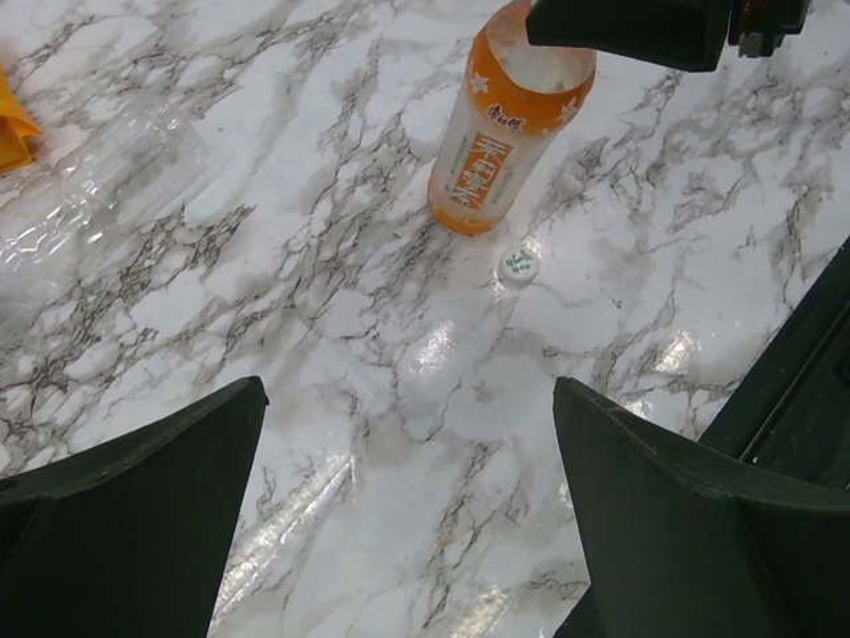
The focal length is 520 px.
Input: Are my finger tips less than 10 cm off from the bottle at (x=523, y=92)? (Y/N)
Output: N
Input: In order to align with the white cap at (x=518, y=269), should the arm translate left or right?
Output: That's right.
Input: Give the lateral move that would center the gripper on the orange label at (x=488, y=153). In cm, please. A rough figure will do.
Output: Around 4 cm right.
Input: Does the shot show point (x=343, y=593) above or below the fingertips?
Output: Point (x=343, y=593) appears below the fingertips in the shot.
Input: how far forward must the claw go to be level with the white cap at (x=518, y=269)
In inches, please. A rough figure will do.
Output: 9 in more.
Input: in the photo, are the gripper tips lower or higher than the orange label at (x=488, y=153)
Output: The gripper tips are lower in the photo.
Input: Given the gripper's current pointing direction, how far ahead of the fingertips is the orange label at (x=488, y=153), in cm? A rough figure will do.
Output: Roughly 19 cm.
